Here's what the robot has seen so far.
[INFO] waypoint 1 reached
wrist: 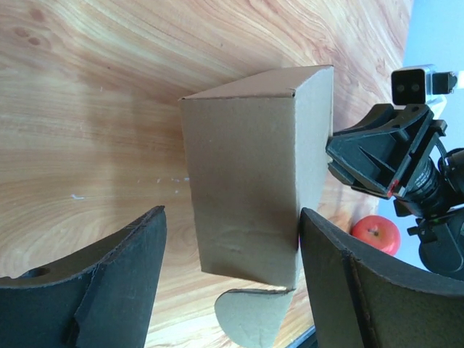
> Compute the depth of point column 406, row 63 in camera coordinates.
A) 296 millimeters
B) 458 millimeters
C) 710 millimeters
C
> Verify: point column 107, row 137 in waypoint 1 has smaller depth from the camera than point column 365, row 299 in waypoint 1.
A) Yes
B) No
B
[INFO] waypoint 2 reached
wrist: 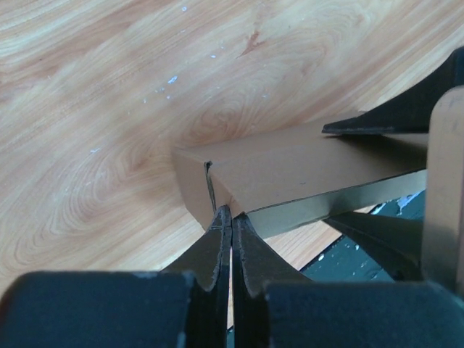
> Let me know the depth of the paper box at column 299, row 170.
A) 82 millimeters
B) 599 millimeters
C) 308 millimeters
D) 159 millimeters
D
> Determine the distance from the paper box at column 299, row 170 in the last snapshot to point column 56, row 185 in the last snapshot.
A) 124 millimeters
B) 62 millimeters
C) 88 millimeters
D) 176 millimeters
D
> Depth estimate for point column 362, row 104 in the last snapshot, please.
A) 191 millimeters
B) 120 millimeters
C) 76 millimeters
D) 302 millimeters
D
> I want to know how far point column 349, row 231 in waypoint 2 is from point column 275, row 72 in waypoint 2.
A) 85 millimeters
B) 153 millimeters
B
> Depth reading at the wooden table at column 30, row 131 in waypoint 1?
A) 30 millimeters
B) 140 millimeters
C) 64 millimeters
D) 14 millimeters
B
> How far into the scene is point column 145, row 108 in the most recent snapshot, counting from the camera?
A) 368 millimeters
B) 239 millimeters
B
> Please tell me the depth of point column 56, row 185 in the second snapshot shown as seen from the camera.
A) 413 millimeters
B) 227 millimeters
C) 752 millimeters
B
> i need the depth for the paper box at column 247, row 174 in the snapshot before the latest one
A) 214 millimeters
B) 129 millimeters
B
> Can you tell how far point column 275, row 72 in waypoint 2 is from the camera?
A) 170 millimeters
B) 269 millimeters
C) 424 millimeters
B
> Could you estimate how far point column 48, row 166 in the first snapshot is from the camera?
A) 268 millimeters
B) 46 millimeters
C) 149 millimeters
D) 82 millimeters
C
